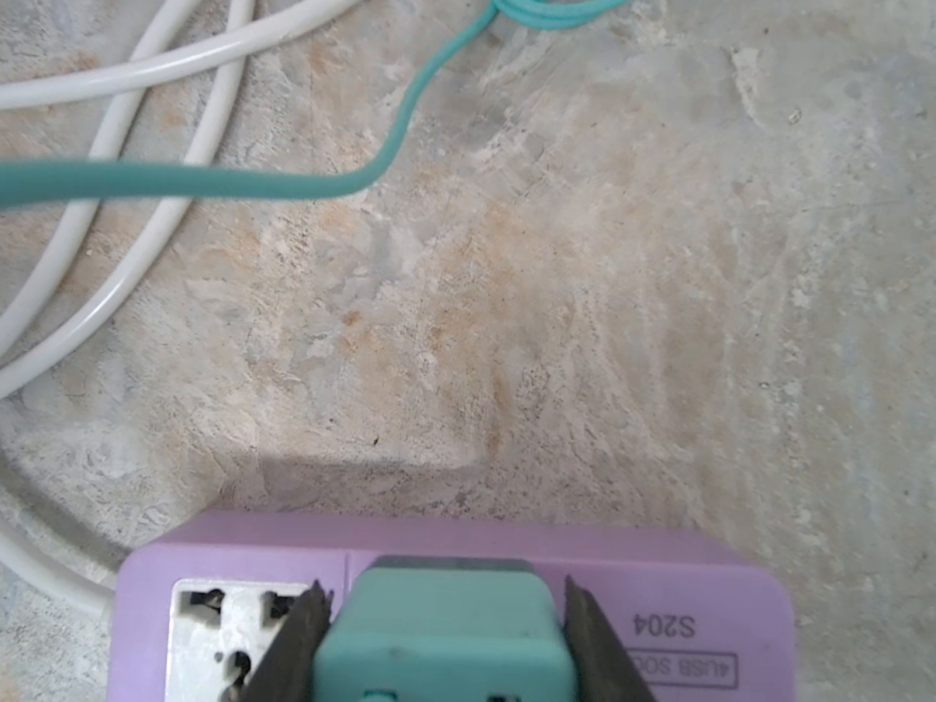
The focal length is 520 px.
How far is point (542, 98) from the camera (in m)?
0.16
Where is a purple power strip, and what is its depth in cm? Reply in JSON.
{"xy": [696, 610], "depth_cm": 12.0}
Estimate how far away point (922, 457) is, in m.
0.15
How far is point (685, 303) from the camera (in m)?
0.16
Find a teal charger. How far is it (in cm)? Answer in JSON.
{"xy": [443, 671], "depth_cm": 7.7}
